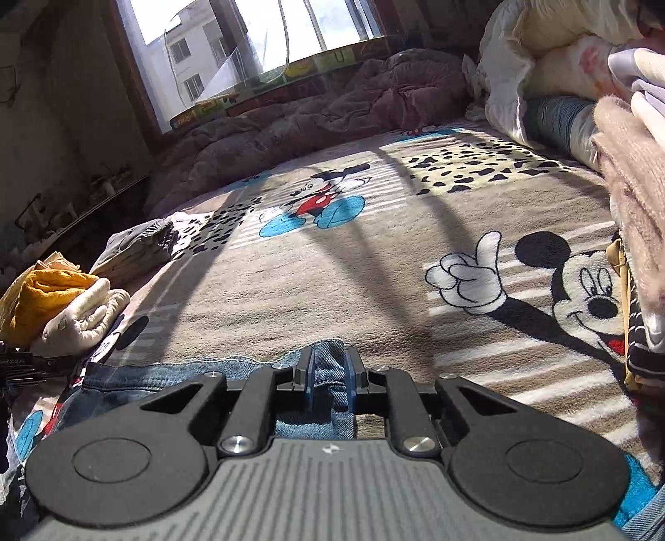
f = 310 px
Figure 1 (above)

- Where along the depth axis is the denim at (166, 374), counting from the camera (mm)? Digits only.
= 260
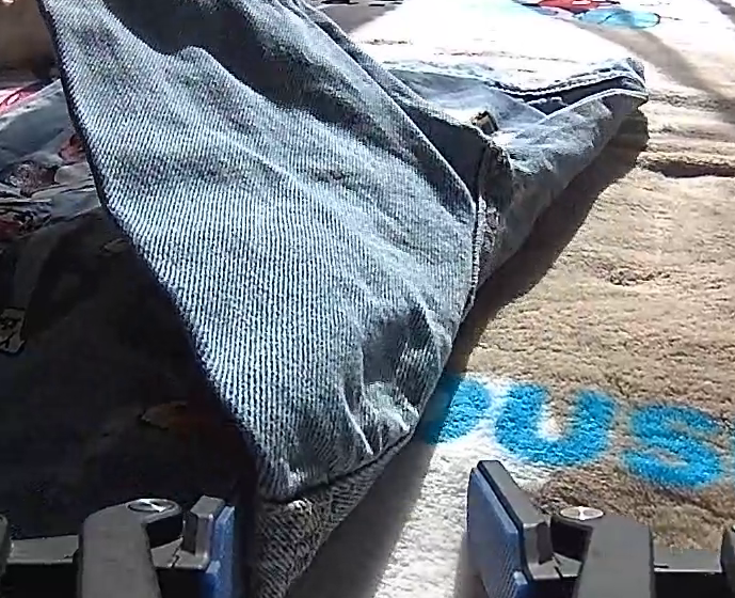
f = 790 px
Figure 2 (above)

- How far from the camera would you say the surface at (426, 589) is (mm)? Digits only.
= 149
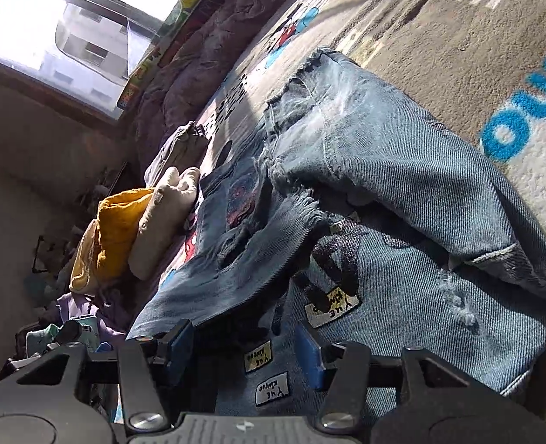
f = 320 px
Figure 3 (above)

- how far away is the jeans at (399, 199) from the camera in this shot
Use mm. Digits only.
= 148
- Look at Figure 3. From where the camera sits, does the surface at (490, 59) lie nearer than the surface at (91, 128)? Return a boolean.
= True
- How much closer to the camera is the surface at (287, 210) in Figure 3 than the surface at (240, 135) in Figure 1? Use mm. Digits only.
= 1019
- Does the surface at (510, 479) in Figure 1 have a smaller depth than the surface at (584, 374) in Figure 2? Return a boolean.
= True
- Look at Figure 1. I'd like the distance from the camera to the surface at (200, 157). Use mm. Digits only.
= 1254
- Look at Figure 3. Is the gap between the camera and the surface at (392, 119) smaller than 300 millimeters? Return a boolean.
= True
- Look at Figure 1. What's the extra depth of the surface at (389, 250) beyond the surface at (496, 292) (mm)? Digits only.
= 107
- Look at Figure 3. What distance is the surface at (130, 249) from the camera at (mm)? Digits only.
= 623
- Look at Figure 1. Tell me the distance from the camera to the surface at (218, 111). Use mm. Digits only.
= 1373
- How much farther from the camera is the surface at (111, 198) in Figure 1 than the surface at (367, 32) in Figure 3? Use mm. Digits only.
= 1041
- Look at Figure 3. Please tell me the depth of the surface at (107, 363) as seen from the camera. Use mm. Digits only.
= 78
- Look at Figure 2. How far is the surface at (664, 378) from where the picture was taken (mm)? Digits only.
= 199
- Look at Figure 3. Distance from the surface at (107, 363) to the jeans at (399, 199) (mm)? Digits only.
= 139
